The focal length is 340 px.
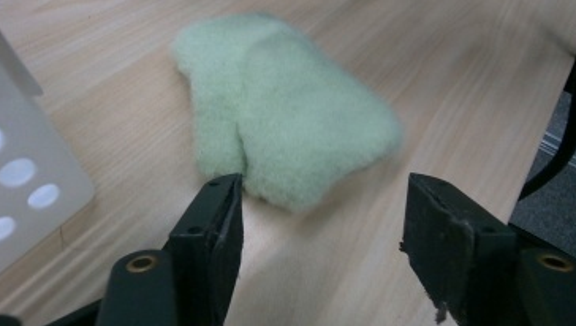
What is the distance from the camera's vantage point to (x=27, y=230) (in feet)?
0.370

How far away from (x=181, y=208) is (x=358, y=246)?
2.84 inches

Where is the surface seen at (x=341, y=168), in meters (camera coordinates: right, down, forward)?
(0.020, 0.002, 0.126)

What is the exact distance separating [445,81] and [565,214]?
103.5 cm

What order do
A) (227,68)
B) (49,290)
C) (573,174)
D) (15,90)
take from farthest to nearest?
(573,174)
(227,68)
(49,290)
(15,90)

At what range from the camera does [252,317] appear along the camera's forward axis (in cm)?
11.7

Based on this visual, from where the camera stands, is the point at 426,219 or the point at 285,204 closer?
the point at 426,219

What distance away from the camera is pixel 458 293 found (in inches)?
2.78

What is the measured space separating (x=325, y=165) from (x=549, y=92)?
0.164m

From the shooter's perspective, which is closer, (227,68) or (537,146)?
(227,68)

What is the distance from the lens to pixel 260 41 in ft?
0.516

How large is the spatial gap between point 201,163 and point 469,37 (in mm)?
190

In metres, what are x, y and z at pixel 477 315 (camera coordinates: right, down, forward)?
(0.039, 0.032, 0.069)

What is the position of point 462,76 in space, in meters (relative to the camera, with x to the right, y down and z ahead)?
(0.102, -0.050, 0.198)

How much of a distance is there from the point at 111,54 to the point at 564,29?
288 millimetres

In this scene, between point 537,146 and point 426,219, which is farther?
point 537,146

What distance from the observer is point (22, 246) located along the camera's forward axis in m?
0.115

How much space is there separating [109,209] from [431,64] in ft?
0.605

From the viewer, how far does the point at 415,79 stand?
0.193 metres

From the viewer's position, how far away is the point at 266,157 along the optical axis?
0.417 ft

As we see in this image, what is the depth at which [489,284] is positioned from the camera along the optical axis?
0.220ft

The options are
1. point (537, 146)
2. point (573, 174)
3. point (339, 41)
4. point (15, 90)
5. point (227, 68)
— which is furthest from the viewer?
point (573, 174)

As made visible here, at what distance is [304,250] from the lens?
0.132m
